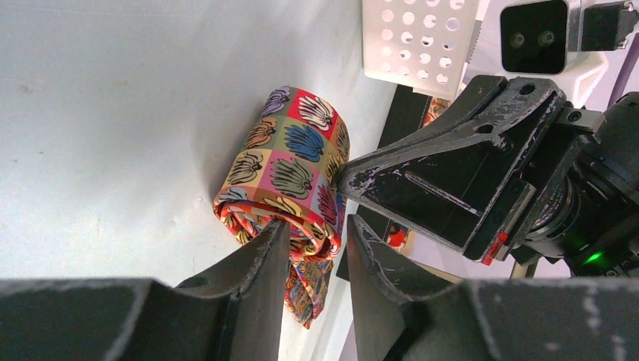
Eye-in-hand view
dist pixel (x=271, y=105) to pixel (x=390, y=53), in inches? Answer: 5.9 in.
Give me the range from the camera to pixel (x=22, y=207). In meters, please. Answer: 0.085 m.
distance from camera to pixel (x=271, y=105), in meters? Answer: 0.155 m.
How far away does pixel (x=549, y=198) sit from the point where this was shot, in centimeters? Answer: 17.3 cm.
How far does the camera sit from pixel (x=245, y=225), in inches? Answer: 6.7 in.
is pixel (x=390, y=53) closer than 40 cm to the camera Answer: Yes.
